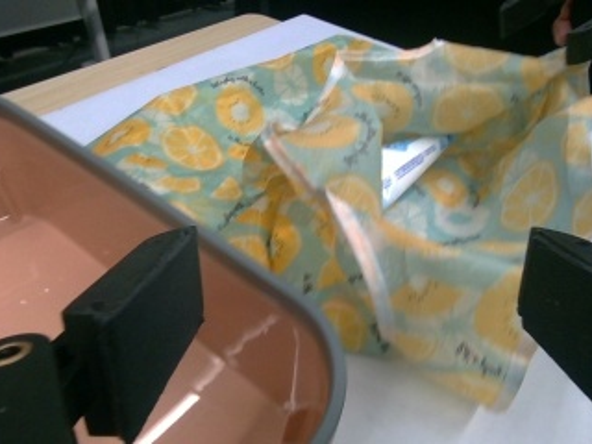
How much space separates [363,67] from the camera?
29.8 centimetres

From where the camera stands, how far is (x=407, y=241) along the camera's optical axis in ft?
0.65

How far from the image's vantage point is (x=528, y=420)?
21.0 centimetres

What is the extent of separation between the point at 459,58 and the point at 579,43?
7.8cm

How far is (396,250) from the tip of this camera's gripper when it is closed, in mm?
95

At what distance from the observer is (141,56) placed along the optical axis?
1.668 feet

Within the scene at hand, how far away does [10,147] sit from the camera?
0.809ft

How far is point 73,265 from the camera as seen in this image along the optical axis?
260mm

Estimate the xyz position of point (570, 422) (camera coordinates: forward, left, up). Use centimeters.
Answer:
(21.0, -15.2, -11.1)

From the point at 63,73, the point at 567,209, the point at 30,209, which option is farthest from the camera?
the point at 63,73

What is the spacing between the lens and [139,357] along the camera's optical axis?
0.07 meters

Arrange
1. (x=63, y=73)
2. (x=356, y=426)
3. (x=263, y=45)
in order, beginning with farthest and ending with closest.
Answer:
(x=63, y=73) > (x=263, y=45) > (x=356, y=426)

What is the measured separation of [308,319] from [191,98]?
0.849 ft

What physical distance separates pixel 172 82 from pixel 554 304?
0.43 m

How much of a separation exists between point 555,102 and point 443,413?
0.773 feet

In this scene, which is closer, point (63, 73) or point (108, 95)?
point (108, 95)

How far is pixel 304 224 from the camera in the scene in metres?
0.23

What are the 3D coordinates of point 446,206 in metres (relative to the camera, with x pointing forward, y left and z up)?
(0.308, -0.119, 0.012)

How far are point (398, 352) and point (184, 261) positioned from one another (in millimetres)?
173

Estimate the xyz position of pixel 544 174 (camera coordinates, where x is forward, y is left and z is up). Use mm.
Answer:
(248, -161, 31)

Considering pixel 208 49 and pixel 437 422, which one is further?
pixel 208 49

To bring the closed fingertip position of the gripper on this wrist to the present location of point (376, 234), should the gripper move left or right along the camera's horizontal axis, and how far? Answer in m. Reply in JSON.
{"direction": "right", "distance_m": 0.023}

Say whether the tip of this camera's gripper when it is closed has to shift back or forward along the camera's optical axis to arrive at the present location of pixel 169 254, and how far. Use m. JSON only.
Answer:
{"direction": "back", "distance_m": 0.031}

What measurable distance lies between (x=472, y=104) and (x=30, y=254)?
0.33 metres

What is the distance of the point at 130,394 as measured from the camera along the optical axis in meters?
0.07

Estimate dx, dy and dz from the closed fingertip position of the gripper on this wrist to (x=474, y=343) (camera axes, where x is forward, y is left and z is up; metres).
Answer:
(0.082, -0.072, -0.053)

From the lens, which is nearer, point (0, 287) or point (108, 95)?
point (0, 287)
